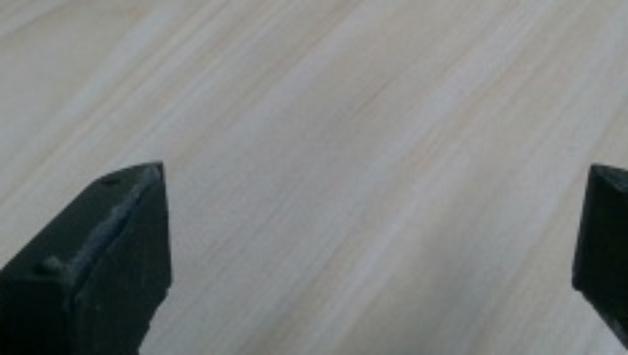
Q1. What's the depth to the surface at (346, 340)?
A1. Along the camera's viewing axis, the surface at (346, 340) is 135 mm out.

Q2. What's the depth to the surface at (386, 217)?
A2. Along the camera's viewing axis, the surface at (386, 217) is 150 mm out.

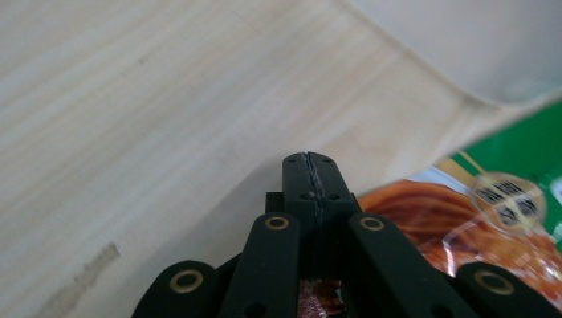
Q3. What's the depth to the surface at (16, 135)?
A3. Along the camera's viewing axis, the surface at (16, 135) is 115 mm out.

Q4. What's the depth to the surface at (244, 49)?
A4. Along the camera's viewing axis, the surface at (244, 49) is 131 mm out.

